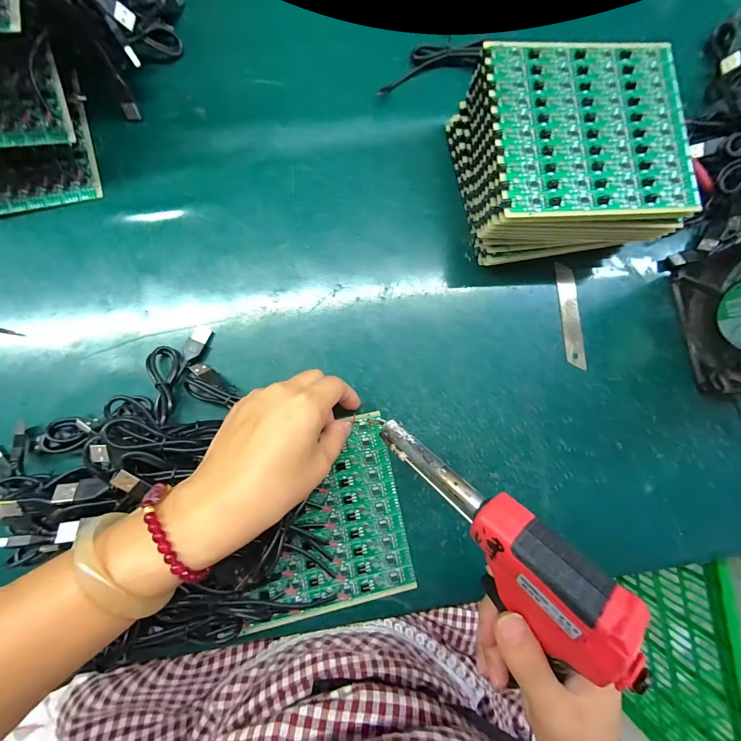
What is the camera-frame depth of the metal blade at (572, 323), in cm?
31.5
